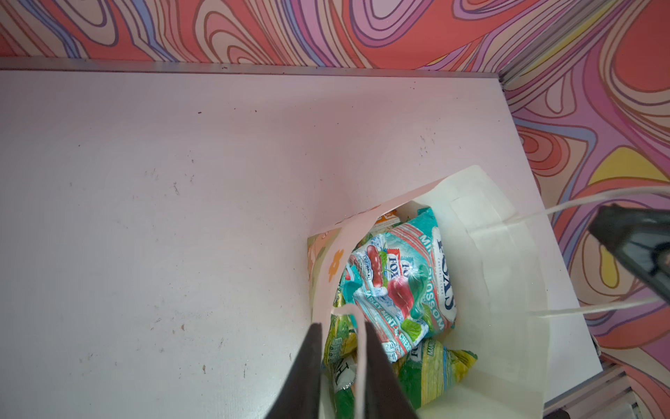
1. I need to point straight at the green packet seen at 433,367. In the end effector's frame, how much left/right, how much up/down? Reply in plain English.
The gripper should go 9.2 cm right and 13.6 cm down.
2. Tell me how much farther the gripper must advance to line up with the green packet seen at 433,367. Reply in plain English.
6.9 cm ahead.
